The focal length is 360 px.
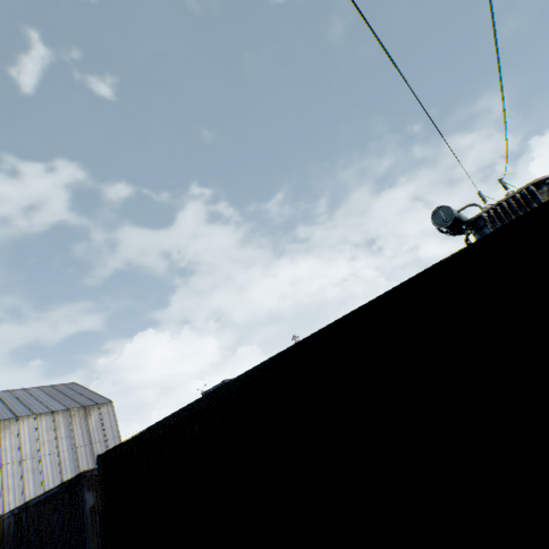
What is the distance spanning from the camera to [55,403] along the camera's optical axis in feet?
130

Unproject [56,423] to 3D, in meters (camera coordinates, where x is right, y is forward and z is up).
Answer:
(-21.32, 36.02, -14.73)

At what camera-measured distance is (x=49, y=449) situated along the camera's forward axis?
34181mm

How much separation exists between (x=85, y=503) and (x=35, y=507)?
5.93 m

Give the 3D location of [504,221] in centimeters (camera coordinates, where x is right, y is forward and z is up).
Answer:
(707, 1098, 159)

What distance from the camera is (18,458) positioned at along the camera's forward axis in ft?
106

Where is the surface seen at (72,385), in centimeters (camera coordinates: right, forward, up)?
(-2639, 4810, -1461)

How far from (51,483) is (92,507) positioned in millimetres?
28501

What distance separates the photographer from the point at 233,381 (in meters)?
5.47

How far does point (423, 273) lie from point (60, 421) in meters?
42.4

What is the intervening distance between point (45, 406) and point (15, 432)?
460 cm

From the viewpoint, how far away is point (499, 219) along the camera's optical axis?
37.9ft

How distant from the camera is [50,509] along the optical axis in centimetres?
1317

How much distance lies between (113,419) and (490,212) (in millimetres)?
40964

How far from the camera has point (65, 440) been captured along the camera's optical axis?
1394 inches

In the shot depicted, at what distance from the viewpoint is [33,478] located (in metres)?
32.0

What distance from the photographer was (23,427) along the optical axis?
112 feet
